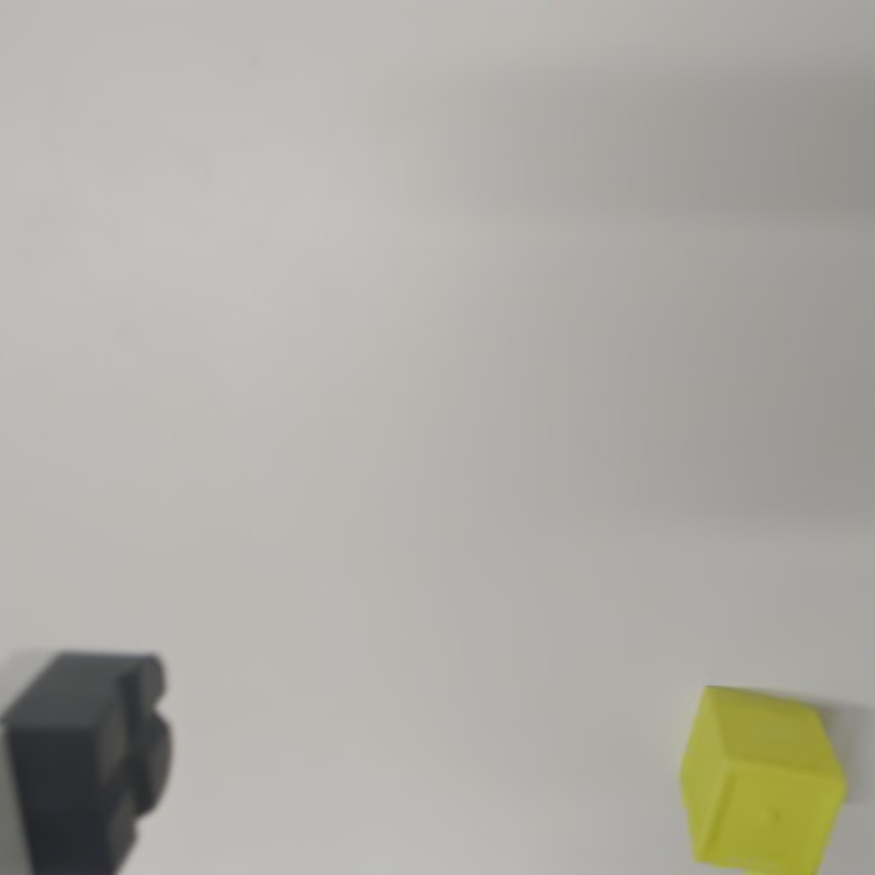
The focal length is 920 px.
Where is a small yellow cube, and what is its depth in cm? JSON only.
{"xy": [759, 782], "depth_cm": 39.2}
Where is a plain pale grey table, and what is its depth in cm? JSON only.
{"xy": [487, 365], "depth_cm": 39.5}
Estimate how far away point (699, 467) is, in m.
0.406
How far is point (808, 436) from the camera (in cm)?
39.9
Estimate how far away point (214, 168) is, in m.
0.376
